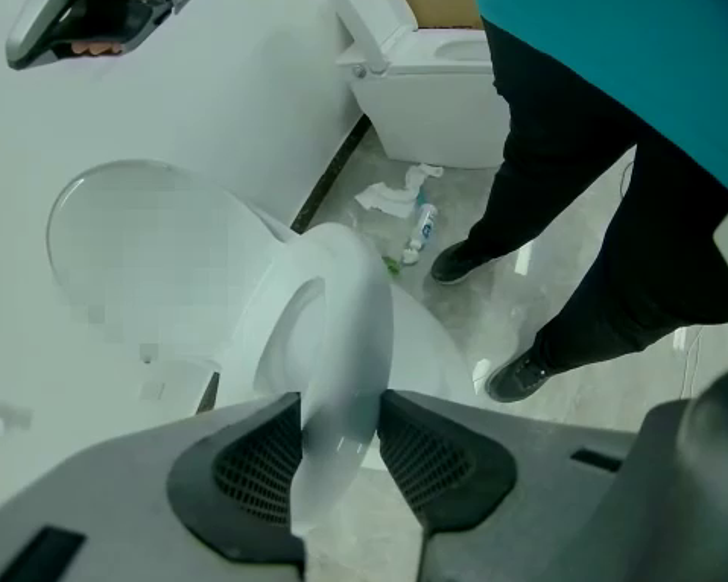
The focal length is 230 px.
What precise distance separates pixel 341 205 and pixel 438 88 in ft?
2.00

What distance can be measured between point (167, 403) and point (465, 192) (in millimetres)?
1490

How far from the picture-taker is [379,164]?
1.01 metres

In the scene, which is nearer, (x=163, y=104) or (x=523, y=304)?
(x=163, y=104)

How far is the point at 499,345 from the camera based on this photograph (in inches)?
26.62

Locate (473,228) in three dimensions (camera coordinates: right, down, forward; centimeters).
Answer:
(33.7, -18.7, 66.5)

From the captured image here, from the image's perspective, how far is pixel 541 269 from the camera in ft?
2.25

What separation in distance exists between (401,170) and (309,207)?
0.45 m

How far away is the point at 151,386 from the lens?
0.62 m

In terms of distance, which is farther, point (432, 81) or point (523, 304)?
point (523, 304)

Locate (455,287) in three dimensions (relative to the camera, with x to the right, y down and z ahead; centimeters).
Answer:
(31.0, -0.9, 76.4)

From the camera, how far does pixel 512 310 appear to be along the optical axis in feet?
2.26

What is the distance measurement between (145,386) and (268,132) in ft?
3.43

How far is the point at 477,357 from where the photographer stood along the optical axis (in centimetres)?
68.6

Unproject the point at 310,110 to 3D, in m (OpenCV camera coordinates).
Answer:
(-0.198, -0.734, 0.761)

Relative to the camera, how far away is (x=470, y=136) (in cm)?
70.4

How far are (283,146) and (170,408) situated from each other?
117.8 cm

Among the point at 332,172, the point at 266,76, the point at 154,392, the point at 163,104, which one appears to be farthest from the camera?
the point at 332,172

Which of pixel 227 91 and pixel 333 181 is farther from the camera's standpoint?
pixel 333 181

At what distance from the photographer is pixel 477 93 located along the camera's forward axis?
0.53 m

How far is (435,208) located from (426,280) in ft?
0.87

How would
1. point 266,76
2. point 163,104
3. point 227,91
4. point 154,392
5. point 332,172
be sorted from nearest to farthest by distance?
1. point 163,104
2. point 227,91
3. point 266,76
4. point 154,392
5. point 332,172

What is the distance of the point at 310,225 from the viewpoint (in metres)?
1.03
